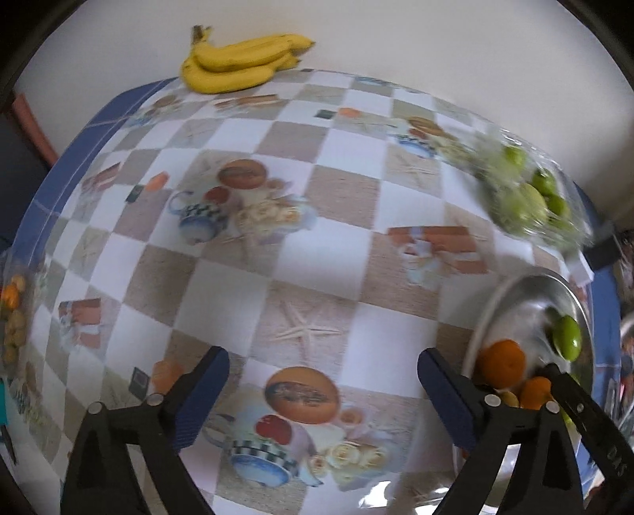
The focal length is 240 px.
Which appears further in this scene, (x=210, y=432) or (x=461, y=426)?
(x=210, y=432)

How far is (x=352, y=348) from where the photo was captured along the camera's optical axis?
0.552 feet

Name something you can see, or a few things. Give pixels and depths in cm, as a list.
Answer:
- bowl (511, 287): 15.7 cm

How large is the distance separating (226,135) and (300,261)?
7.42 inches

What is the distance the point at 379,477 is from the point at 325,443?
0.175 feet

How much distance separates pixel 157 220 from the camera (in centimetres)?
19.6

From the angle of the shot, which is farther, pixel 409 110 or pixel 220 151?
pixel 409 110

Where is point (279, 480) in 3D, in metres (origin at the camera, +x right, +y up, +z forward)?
(-0.030, -0.147, 0.130)

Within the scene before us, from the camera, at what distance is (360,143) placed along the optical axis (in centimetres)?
23.5

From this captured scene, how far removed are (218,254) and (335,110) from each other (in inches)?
9.01

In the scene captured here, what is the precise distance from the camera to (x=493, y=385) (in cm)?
14.0

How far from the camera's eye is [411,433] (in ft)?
0.48

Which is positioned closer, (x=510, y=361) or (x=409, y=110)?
(x=510, y=361)

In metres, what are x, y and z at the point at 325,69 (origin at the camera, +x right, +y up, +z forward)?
(0.008, 0.363, 0.308)

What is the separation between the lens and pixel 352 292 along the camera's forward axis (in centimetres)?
18.1

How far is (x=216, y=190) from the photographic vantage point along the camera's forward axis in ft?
0.68

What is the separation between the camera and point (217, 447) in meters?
0.14

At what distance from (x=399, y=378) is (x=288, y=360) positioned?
0.267 feet
